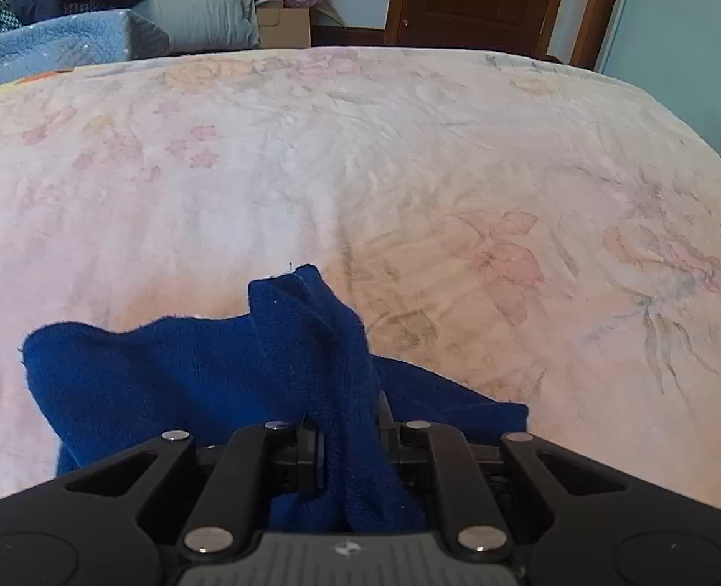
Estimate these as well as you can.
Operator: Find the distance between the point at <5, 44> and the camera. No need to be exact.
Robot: approximately 54 centimetres
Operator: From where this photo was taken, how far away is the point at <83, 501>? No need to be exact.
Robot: approximately 6 centimetres
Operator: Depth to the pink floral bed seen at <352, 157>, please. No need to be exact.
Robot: approximately 36 centimetres
